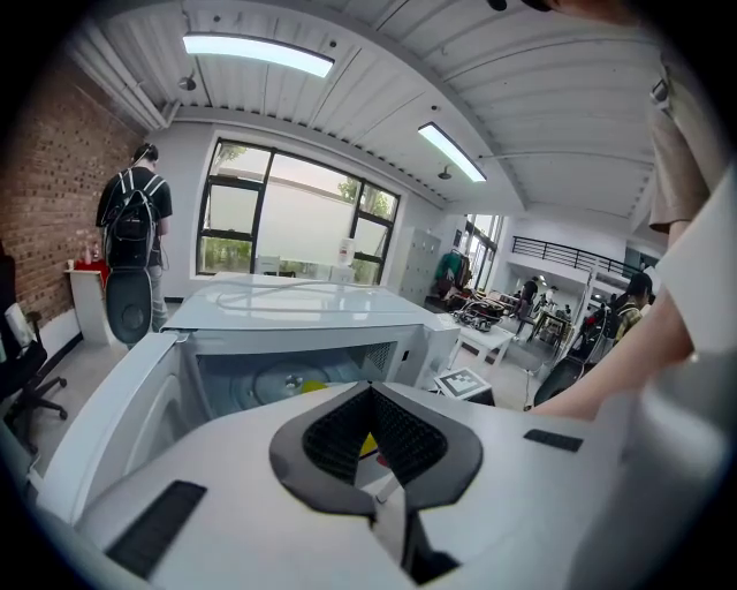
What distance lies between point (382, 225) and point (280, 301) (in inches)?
147.61

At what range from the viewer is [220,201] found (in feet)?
6.721

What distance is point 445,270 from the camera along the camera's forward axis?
172.04 inches

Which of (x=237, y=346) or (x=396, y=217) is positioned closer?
(x=237, y=346)

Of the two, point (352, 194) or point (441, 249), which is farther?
point (441, 249)

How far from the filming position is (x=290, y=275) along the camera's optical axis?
291.5 cm

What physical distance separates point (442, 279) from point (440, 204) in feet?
6.139

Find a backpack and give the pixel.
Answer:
(136, 219)

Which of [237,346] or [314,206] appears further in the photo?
[314,206]

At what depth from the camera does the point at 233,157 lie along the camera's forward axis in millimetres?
1897

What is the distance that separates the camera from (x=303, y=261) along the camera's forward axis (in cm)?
305.6

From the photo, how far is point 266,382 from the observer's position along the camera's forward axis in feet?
1.098

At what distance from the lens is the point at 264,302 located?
22.8 cm

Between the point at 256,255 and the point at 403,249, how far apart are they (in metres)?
2.726

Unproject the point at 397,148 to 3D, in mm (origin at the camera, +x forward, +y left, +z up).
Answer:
(2222, -463, 2356)

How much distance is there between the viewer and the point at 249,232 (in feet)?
7.977

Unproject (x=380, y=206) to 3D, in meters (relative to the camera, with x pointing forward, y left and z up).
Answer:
(3.434, -0.259, 1.929)

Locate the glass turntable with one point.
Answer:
(276, 387)

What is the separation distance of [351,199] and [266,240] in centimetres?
174.0
